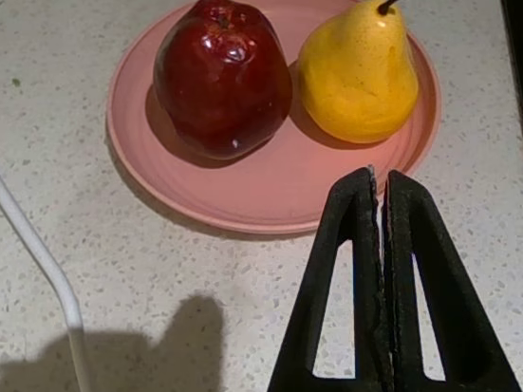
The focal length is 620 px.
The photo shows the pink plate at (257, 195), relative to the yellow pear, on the left.
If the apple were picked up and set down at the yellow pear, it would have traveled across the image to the right.
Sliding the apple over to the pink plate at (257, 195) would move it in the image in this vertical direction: down.
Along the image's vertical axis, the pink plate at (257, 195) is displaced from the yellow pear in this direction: down.
